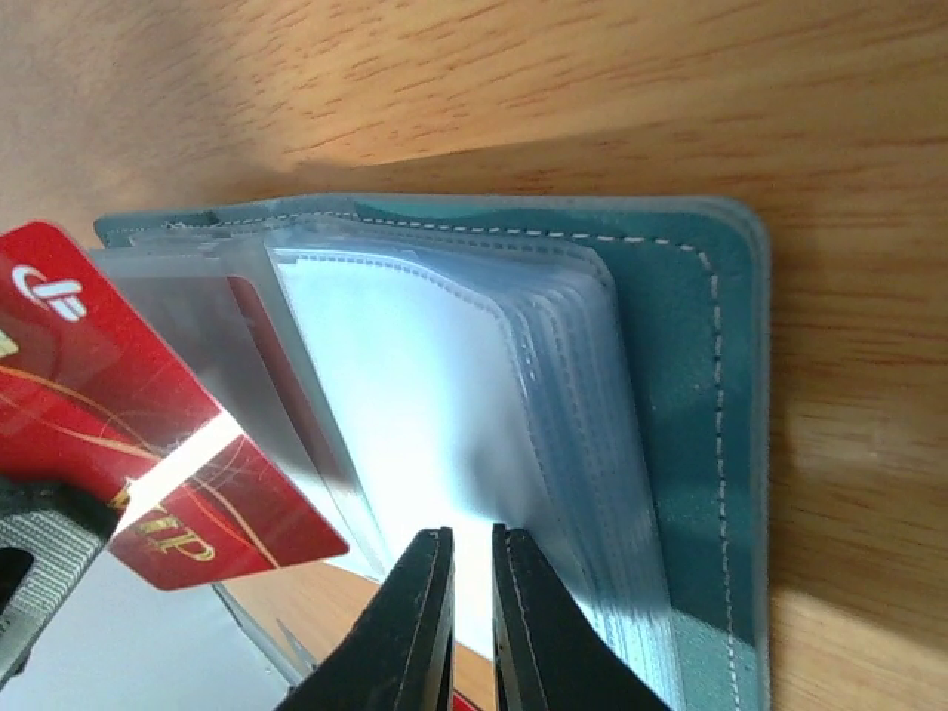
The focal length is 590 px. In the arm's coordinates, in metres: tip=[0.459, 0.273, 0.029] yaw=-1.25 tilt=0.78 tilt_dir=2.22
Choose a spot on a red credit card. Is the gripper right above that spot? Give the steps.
Red credit card: at (104, 411)
Going straight down, the gripper lands at: (483, 547)
Offset right in the picture ≈ -0.062 m
Offset up in the picture ≈ 0.013 m
Picture right, in the arm's axes = (cos(yaw), sin(yaw)) = (cos(-1.25), sin(-1.25)) = (0.315, -0.949)
Picture up, in the arm's axes = (-sin(yaw), cos(yaw)) = (0.949, 0.315)
Move = offset right × picture right + offset up × picture up = -0.062 × (0.315, -0.949) + 0.013 × (0.949, 0.315) = (-0.007, 0.063) m
Goal = tip + move = (0.459, 0.273) + (-0.007, 0.063) = (0.452, 0.336) m
Length of the move = √((-0.007)² + 0.063²) = 0.063 m
Lined up (within 0.02 m)? 0.063 ≥ 0.02, so no
